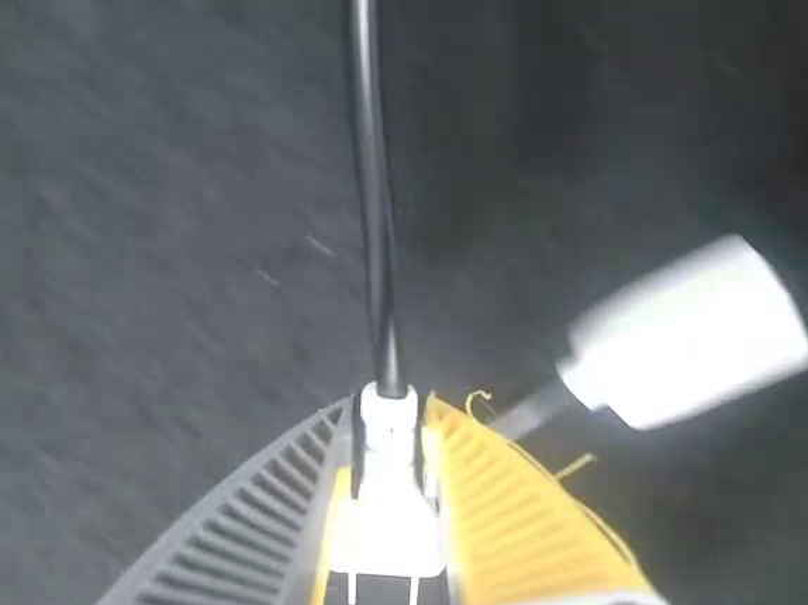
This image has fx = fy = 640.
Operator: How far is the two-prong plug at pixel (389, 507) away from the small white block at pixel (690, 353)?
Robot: around 8.2 cm
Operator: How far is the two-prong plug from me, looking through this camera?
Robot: around 12.7 cm
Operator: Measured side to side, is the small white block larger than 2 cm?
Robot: yes
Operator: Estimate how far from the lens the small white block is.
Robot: around 15.5 cm
